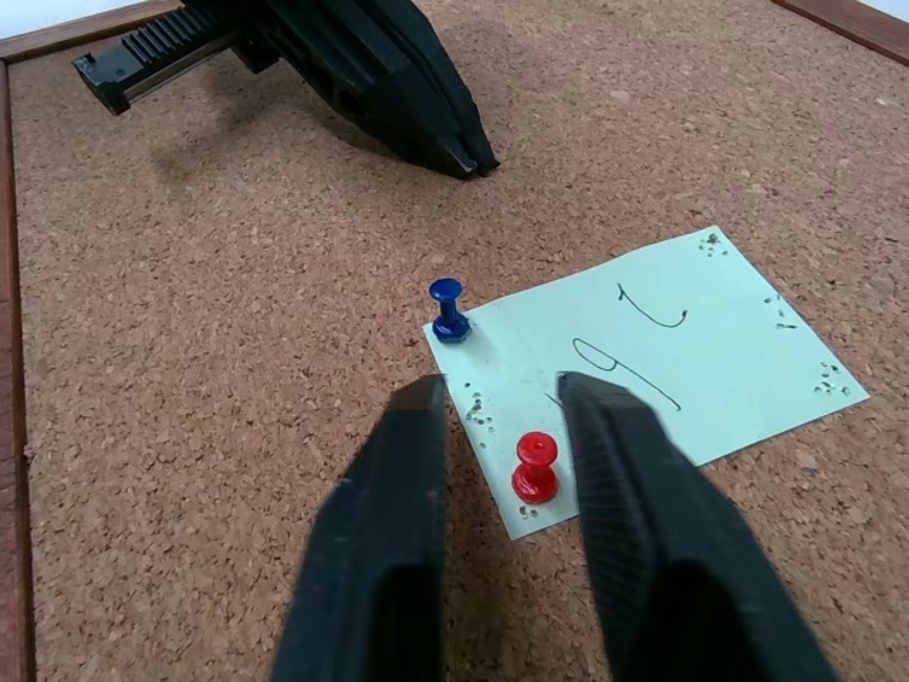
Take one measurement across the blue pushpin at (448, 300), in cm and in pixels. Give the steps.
True span ≈ 1.4 cm
Opposite edges: (447, 277), (452, 342)
Span in pixels = √((452 − 447)² + (342 − 277)²) = 65 px
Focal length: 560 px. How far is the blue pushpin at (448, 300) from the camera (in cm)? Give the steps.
Distance = focal length × true span ÷ span in pixels = 560 × 1.4 ÷ 65 = 12.1 cm
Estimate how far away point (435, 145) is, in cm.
14.7
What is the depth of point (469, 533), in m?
0.098
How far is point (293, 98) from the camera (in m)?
0.182
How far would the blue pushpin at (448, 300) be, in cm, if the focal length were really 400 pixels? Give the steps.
Distance = focal length × true span ÷ span in pixels = 400 × 1.4 ÷ 65 = 8.6 cm
